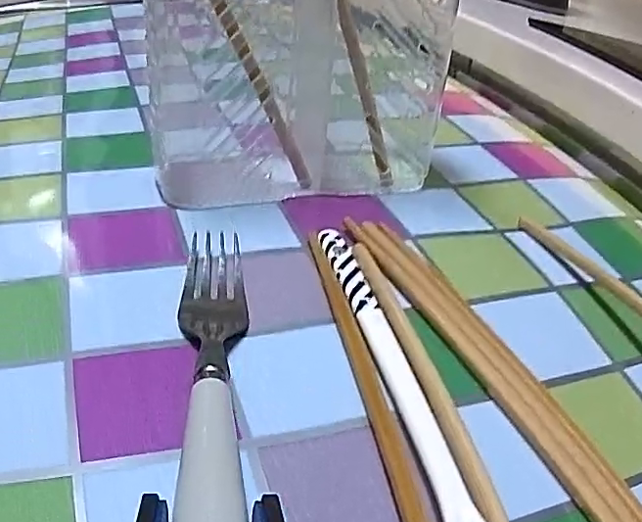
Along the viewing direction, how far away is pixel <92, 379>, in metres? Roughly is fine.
Roughly 0.18 metres.
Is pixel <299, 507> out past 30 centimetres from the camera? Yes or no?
No.
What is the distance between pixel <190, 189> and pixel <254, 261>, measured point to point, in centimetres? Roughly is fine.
Roughly 5 centimetres.
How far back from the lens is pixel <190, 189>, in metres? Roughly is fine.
Roughly 0.27 metres.
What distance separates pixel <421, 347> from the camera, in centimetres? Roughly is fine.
Roughly 20 centimetres.
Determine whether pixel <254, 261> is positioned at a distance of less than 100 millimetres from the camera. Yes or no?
No.
